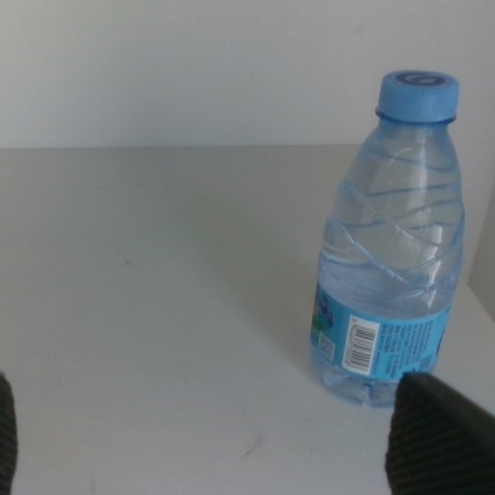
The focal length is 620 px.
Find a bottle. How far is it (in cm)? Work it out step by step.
Location: (391, 253)
Opposite edges: (365, 404), (423, 71)
Span in the image = √((423 - 365)² + (404 - 71)²) = 338 px
Physical span ≈ 16.3 cm
Distance from the camera = focal length × physical span / span in the image = 620 × 16.3 / 338 = 29.9 cm
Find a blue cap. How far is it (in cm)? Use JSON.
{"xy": [418, 91], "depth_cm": 24.4}
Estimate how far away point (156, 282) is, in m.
0.43
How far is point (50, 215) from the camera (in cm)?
51.9
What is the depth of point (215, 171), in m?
0.59
